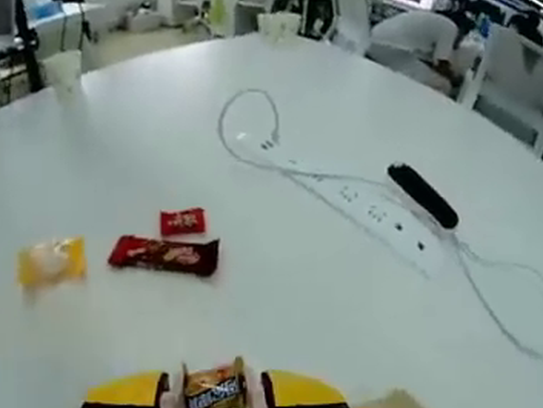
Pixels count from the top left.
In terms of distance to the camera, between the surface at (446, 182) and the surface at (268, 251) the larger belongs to the surface at (446, 182).
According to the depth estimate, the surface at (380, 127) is 52.7 cm from the camera.
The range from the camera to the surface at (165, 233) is 29.1 cm.
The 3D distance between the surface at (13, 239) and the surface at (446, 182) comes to 55.9 cm.
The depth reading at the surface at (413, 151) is 48.0 cm.
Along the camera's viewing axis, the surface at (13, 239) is 26.1 cm out.
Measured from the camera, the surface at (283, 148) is 43.2 cm away.
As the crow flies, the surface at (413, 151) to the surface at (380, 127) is 7.6 cm.
